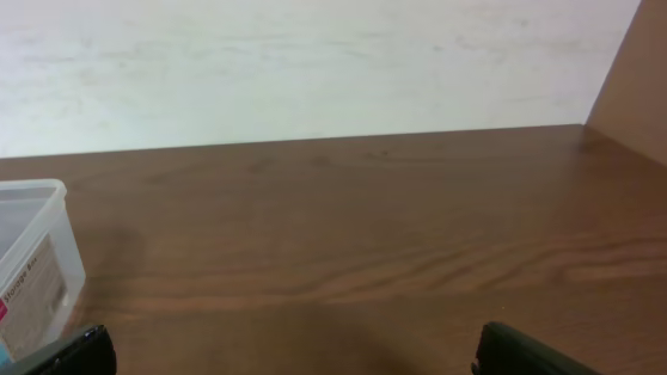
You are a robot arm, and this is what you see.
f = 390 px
the white label at [24, 309] left/right of gripper:
Left.
fingers to the white label at [24, 309] forward along the gripper's axis:
13.2 centimetres.
